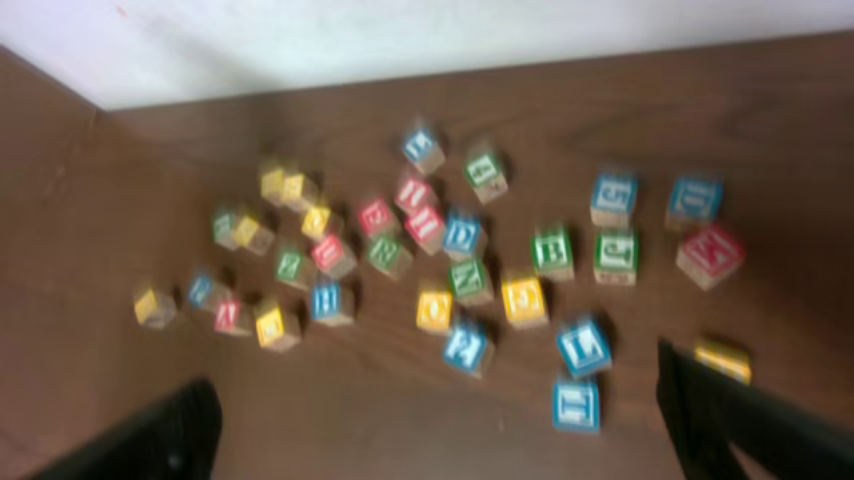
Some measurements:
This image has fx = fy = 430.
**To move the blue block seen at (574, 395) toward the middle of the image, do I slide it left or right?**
left

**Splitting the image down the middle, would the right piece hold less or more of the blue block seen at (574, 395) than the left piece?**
more

